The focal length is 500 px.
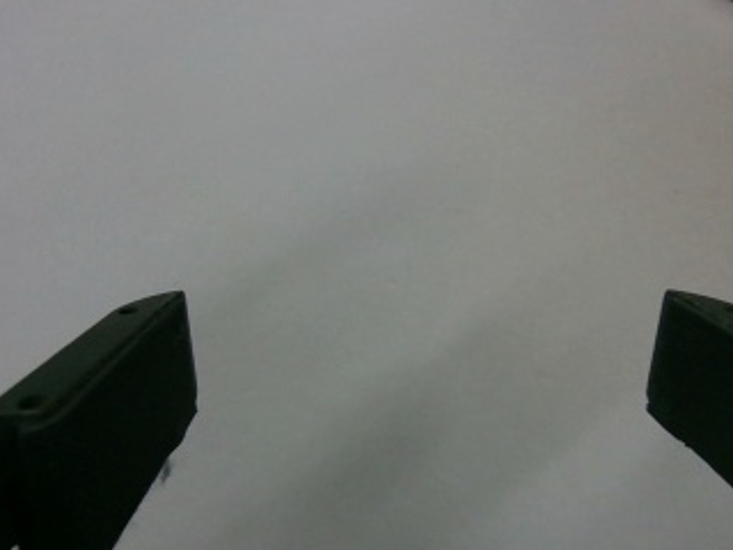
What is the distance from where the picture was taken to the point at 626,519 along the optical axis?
0.446 feet

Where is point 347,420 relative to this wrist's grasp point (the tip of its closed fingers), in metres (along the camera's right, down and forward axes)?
(-0.019, 0.038, 0.041)

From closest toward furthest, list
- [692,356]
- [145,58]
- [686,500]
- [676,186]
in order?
[692,356]
[686,500]
[676,186]
[145,58]

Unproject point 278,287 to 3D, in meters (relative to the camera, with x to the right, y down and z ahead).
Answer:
(-0.031, 0.005, 0.179)

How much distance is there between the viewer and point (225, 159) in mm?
211

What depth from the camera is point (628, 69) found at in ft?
0.738

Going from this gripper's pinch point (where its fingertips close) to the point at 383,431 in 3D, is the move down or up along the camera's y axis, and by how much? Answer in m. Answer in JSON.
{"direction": "down", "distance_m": 0.041}

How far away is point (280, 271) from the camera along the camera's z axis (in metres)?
0.183

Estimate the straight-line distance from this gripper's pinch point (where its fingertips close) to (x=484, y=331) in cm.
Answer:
6.0

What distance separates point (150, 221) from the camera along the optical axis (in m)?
0.198

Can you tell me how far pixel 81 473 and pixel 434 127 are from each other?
0.614 feet

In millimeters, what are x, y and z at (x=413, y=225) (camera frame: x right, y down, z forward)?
(18, -19, 189)

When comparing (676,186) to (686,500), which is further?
(676,186)

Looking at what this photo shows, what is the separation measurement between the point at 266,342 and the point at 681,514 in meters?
0.134

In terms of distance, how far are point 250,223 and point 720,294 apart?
17.2 centimetres

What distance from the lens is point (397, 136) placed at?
0.212m

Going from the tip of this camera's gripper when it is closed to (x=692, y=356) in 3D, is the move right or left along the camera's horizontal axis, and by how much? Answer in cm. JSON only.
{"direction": "right", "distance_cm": 4.1}

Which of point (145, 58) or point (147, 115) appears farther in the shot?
point (145, 58)

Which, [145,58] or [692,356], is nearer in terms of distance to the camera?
[692,356]

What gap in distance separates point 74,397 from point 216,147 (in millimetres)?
170

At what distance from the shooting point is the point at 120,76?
241 mm

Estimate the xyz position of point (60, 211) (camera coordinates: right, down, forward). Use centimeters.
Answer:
(-12.3, -2.5, 20.2)

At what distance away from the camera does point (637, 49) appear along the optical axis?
0.232 meters

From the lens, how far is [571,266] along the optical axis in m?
0.176

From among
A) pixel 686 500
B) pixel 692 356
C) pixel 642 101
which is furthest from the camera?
pixel 642 101

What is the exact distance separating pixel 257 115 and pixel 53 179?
0.089 meters

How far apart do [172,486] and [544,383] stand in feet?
0.384
